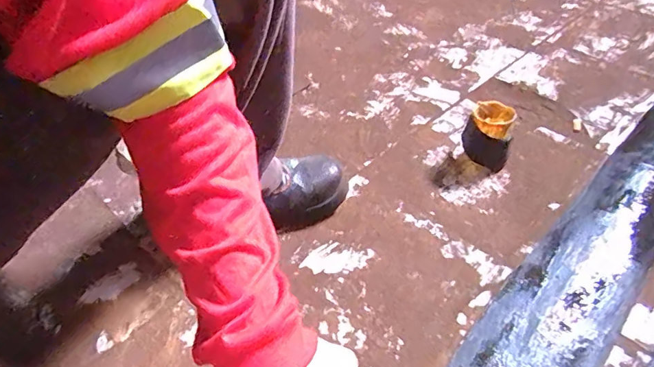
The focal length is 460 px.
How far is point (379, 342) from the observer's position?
49.1cm

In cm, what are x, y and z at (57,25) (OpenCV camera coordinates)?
(-13.5, -7.9, 22.9)

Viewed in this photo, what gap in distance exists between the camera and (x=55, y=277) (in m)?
0.556

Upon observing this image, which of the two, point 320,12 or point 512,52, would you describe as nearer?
point 512,52

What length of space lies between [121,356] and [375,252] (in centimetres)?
30.9

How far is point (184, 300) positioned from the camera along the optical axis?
528 mm

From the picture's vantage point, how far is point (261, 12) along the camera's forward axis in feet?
1.262

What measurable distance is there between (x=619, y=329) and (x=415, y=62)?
61.9cm

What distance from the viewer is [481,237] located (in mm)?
601

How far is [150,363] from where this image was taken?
18.83 inches

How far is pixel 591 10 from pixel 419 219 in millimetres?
872

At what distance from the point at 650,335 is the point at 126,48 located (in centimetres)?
57.5

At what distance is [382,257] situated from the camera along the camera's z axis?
57.2 centimetres

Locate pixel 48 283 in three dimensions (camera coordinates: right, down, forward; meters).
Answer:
(-0.335, 0.121, 0.548)

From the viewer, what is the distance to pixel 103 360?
1.568 feet

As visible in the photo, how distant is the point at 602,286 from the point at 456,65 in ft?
1.811

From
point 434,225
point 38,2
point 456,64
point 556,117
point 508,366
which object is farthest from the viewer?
point 456,64

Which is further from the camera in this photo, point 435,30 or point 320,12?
point 320,12

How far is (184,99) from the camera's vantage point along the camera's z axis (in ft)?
0.930

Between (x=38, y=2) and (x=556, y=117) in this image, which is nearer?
(x=38, y=2)

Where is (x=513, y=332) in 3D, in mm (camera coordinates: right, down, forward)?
(200, 159, 488)

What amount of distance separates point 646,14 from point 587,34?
0.683 ft

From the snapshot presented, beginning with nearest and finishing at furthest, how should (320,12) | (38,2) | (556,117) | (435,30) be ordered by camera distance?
(38,2)
(556,117)
(435,30)
(320,12)
